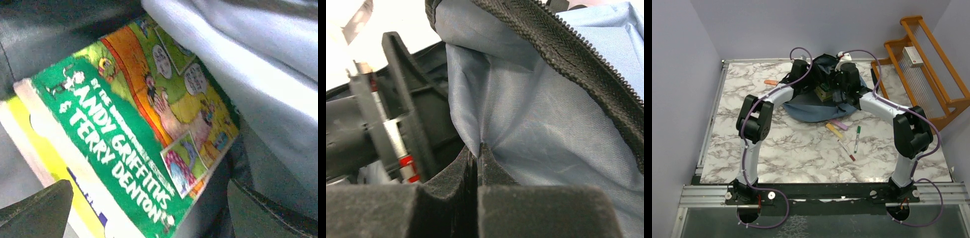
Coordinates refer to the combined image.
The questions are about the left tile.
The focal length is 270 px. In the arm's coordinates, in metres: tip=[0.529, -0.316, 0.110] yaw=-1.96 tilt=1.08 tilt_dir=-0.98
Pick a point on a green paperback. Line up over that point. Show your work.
Green paperback: pixel (132, 154)
Spot straight below the gripper: (122, 180)
Gap right in the picture ~ 0.008 m
Gap up in the picture ~ 0.015 m
Picture right, in the arm's axes = (cos(yaw), sin(yaw)) = (cos(-1.96), sin(-1.96)) = (-0.379, -0.925)
Picture up, in the arm's axes = (-sin(yaw), cos(yaw)) = (0.925, -0.379)
Move = gap right * picture right + gap up * picture up = 0.008 * (-0.379, -0.925) + 0.015 * (0.925, -0.379) = (0.011, -0.013) m
Goal = tip + move = (0.529, -0.316) + (0.011, -0.013) = (0.540, -0.329) m
Length of the move = sqrt(0.011**2 + (-0.013)**2) = 0.017 m
Lined up already (within 0.02 m)? 0.017 < 0.02, so yes
